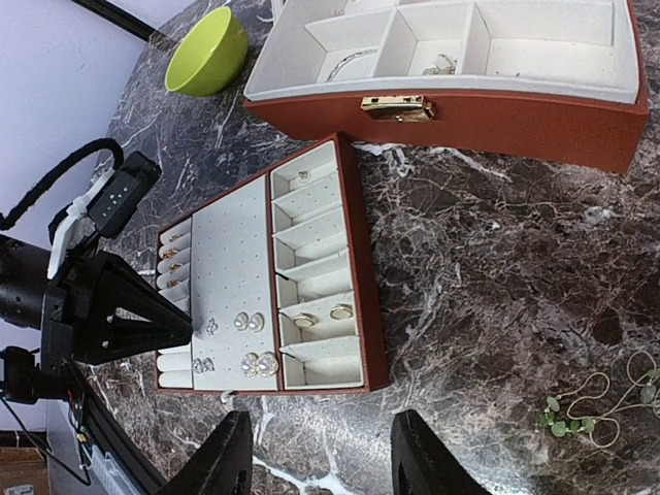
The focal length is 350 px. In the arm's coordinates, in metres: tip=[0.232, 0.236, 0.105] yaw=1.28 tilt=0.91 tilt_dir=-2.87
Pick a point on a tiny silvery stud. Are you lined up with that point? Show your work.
Tiny silvery stud: pixel (241, 319)
Spot straight below the gripper: (427, 389)
Gap right in the picture ≈ -0.114 m
Gap up in the picture ≈ 0.043 m
Picture right, in the arm's axes = (cos(yaw), sin(yaw)) = (cos(1.28), sin(1.28)) = (0.287, 0.958)
Picture up, in the arm's axes = (-sin(yaw), cos(yaw)) = (-0.958, 0.287)
Move = gap right · picture right + gap up · picture up = -0.114 · (0.287, 0.958) + 0.043 · (-0.958, 0.287) = (-0.074, -0.097) m
New position = tip + move = (0.232, 0.236) + (-0.074, -0.097) = (0.158, 0.139) m
Distance to move = √((-0.074)² + (-0.097)²) = 0.122 m
Lined up (within 0.02 m)? 0.122 ≥ 0.02, so no
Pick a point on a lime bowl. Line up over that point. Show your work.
Lime bowl: pixel (207, 61)
Spot straight below the gripper: (427, 389)
Gap right in the picture ≈ -0.165 m
Gap up in the picture ≈ 0.282 m
Picture right, in the arm's axes = (cos(yaw), sin(yaw)) = (cos(1.28), sin(1.28)) = (0.287, 0.958)
Picture up, in the arm's axes = (-sin(yaw), cos(yaw)) = (-0.958, 0.287)
Move = gap right · picture right + gap up · picture up = -0.165 · (0.287, 0.958) + 0.282 · (-0.958, 0.287) = (-0.318, -0.077) m
New position = tip + move = (0.232, 0.236) + (-0.318, -0.077) = (-0.086, 0.159) m
Distance to move = √((-0.318)² + (-0.077)²) = 0.327 m
Lined up before moving (within 0.02 m)? 0.327 ≥ 0.02, so no
